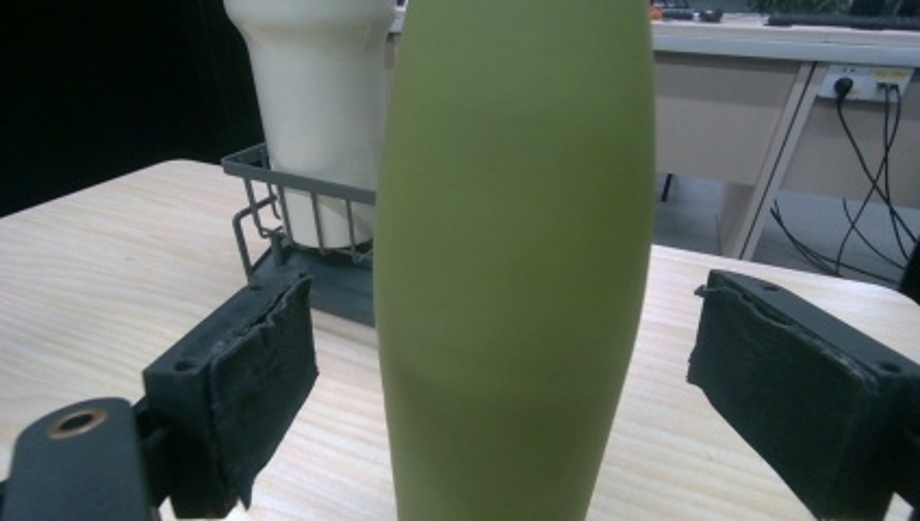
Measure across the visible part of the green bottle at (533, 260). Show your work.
Physical size ~ 5.8 cm
Edges: (376, 260), (645, 260)
Size in pixels = 645 - 376 = 269 px
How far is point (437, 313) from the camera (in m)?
0.099
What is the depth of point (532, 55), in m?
0.075
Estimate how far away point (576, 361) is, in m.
0.100
